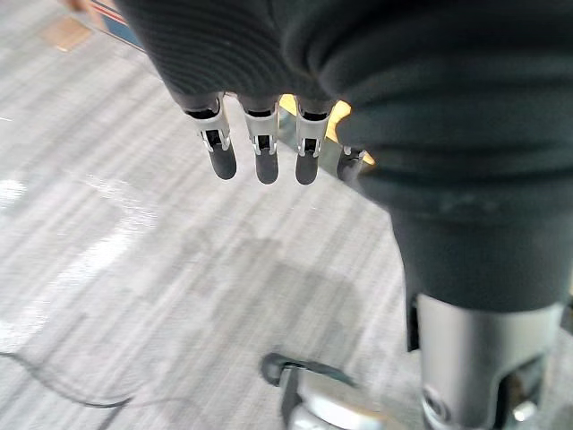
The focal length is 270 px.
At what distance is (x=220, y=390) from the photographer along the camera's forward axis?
51.2 cm

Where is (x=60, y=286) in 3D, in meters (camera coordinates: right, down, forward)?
(-0.495, 0.134, 0.568)

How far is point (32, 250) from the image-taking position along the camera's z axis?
58.6 centimetres

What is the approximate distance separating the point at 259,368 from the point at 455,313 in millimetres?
544

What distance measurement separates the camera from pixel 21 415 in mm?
482

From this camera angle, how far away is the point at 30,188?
629 mm

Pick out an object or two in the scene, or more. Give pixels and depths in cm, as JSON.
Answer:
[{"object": "grey striped floor", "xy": [135, 270], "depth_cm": 58.2}]

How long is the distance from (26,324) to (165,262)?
0.298 metres

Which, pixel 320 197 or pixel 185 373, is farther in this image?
pixel 320 197

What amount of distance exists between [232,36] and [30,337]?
74.7 cm

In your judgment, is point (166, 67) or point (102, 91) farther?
point (102, 91)

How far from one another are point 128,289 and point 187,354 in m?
0.186

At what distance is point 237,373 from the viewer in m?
0.522

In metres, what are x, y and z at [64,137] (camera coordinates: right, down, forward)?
(-0.580, -0.218, 0.678)

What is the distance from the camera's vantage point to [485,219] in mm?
53

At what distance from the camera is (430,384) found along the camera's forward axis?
0.077m

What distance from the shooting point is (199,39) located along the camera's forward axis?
0.229 feet

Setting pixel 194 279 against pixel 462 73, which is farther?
pixel 194 279
